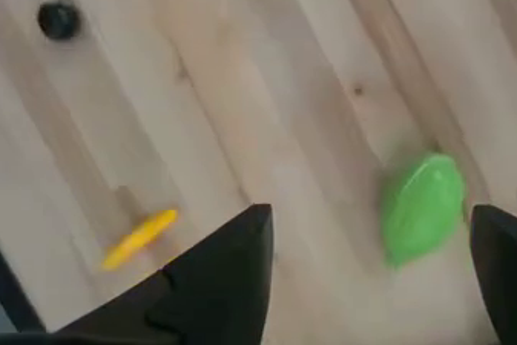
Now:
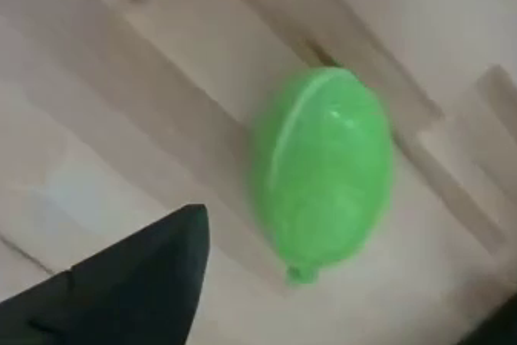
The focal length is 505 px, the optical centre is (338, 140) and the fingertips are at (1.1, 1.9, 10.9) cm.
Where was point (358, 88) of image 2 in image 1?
[453, 168]
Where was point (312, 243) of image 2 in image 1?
[406, 241]
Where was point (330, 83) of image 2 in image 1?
[439, 162]
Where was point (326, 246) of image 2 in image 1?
[413, 245]
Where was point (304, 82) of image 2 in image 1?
[426, 158]
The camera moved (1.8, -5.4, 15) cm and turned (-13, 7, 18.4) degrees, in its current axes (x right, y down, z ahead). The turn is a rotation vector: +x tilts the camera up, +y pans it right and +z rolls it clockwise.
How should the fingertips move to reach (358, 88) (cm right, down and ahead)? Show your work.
In image 1: (453, 168)
Lens distortion: small
Corrected for the turn = (453, 168) rotated by (13, -7, -18.4) degrees = (377, 27)
Parallax in y = 27 − 88 = -61 px
Pixels from centre = 27 − 140 = -113 px
Depth = (focal length × move down − pixels from centre × move ahead) ÷ parallax = (505 × (-5.4) − (-113) × 15) ÷ (-61) = (-2727 − (-1695)) ÷ (-61) = -1032 ÷ (-61) = 16.9 cm
Right of the camera = (x − centre x) × depth ÷ focal length = (358 − 338) × 16.9 ÷ 505 = 0.7 cm
Down from the camera = (y − centre y) × depth ÷ focal length = (88 − 140) × 16.9 ÷ 505 = -1.7 cm
From the fingertips = (right, down, depth) − fingertips = (0.7, -1.7, 16.9) − (1.1, 1.9, 10.9) = (-0.4, -3.6, 6.0) cm
Between the fingers? no
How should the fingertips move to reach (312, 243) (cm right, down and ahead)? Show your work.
In image 1: (406, 241)
Lens distortion: small
Corrected for the turn = (406, 241) rotated by (13, -7, -18.4) degrees = (354, 110)
Parallax in y = 110 − 243 = -133 px
Pixels from centre = 110 − 140 = -30 px
Depth = (focal length × move down − pixels from centre × move ahead) ÷ parallax = (505 × (-5.4) − (-30) × 15) ÷ (-133) = (-2727 − (-450)) ÷ (-133) = -2277 ÷ (-133) = 17.1 cm
Right of the camera = (x − centre x) × depth ÷ focal length = (312 − 338) × 17.1 ÷ 505 = -0.9 cm
Down from the camera = (y − centre y) × depth ÷ focal length = (243 − 140) × 17.1 ÷ 505 = 3.5 cm
From the fingertips = (right, down, depth) − fingertips = (-0.9, 3.5, 17.1) − (1.1, 1.9, 10.9) = (-2.0, 1.6, 6.2) cm
Between the fingers? no
